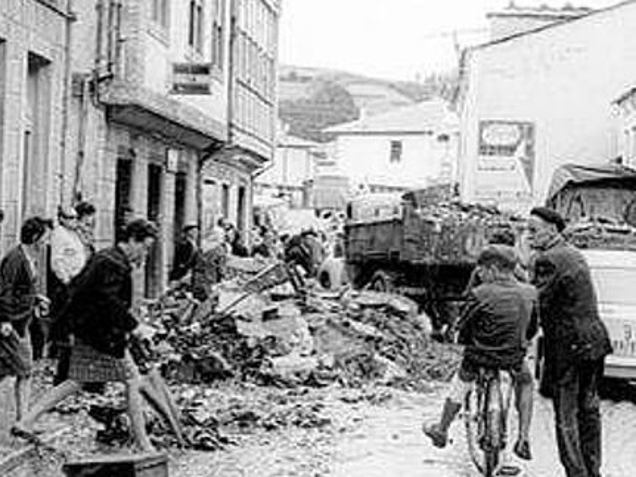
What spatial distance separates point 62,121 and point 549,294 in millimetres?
11706

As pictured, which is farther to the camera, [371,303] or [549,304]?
[371,303]

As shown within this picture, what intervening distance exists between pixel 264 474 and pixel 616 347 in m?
7.33

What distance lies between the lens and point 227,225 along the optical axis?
35299 millimetres

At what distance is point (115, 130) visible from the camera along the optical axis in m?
25.6

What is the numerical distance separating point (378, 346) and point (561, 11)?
150 ft

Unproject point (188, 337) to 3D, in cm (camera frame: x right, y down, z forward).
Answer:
(-150, 114, 2024)

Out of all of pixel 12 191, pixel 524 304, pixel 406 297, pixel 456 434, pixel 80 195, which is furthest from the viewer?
pixel 406 297

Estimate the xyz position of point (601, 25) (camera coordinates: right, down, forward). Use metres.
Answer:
(8.92, -6.70, 55.66)

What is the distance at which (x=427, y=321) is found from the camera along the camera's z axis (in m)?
26.5

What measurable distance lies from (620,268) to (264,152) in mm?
24945

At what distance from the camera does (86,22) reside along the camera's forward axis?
24082 mm

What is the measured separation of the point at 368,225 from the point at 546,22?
33460 millimetres

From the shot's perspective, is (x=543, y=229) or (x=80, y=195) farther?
(x=80, y=195)

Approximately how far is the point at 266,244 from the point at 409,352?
21.9 m

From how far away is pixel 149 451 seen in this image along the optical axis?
11.4 m

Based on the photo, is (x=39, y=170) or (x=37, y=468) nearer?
(x=37, y=468)

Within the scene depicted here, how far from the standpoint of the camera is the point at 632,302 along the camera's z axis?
1937cm

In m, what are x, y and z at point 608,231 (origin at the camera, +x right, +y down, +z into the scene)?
(4.53, -0.12, 27.62)

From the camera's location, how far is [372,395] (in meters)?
18.9

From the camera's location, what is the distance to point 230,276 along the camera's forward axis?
96.6 feet

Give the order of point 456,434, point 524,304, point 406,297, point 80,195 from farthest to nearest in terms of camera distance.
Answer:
point 406,297
point 80,195
point 456,434
point 524,304

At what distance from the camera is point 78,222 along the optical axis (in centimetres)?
1667
